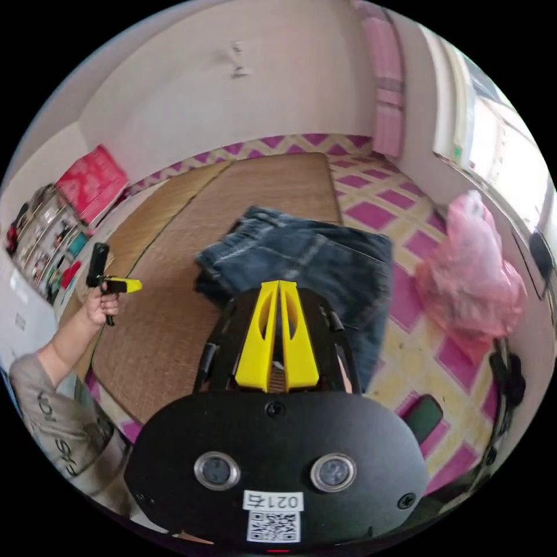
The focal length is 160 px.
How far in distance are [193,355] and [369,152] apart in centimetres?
194.0

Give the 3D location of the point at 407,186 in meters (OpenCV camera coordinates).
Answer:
(0.757, -0.595, 0.716)

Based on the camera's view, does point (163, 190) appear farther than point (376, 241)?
Yes

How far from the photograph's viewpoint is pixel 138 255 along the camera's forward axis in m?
0.680

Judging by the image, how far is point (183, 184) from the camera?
122.1cm

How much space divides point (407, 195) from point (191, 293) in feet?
3.544

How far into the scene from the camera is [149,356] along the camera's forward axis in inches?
14.85

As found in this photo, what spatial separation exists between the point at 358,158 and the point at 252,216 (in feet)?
4.386

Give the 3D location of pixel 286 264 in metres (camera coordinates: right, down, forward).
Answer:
(0.008, -0.044, 0.347)

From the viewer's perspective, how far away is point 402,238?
1.462ft

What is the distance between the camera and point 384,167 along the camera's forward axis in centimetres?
92.1

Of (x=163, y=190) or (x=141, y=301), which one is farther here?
(x=163, y=190)

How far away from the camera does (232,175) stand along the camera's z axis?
3.622 feet

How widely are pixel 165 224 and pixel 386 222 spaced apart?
3.730 ft

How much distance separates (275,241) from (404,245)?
40.3cm

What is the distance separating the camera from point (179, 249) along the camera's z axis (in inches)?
25.66

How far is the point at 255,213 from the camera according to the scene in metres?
0.419

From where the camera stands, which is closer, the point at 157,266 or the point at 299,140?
the point at 157,266

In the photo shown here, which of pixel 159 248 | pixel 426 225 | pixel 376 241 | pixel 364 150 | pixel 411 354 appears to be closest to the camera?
pixel 411 354

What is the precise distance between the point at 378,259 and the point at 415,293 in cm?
13.5

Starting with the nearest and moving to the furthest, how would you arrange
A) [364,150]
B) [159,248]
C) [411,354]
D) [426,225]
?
1. [411,354]
2. [426,225]
3. [159,248]
4. [364,150]

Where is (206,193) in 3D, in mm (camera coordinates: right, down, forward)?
(-527, -633, 970)

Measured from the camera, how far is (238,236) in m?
0.385
